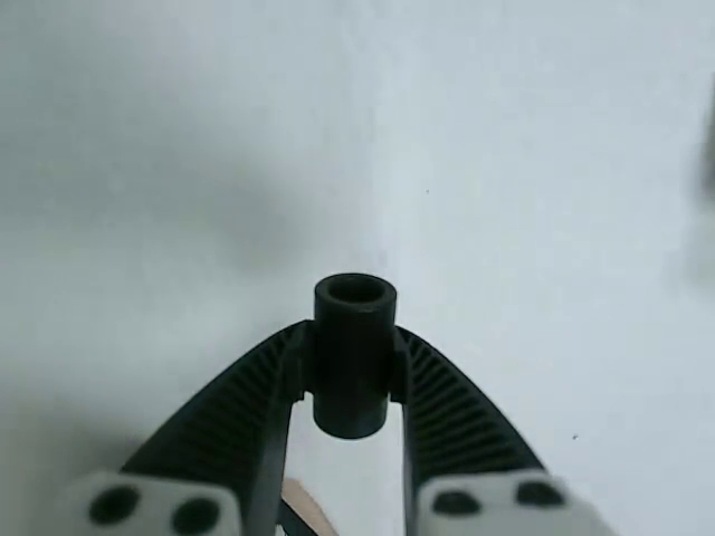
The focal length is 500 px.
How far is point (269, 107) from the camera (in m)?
0.154
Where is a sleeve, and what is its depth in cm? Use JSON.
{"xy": [355, 307], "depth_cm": 11.9}
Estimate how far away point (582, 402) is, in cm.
18.7
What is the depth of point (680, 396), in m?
0.188
